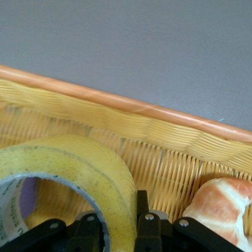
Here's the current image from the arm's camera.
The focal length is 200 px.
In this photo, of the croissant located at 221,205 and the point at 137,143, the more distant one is the point at 137,143.
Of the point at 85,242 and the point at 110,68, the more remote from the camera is the point at 110,68.
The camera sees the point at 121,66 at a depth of two hundred thirty-eight millimetres.
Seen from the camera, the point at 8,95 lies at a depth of two hundred twelve millimetres.
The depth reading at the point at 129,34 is two hundred thirty-eight millimetres.
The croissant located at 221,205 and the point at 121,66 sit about one hundred eighty-one millimetres from each other.
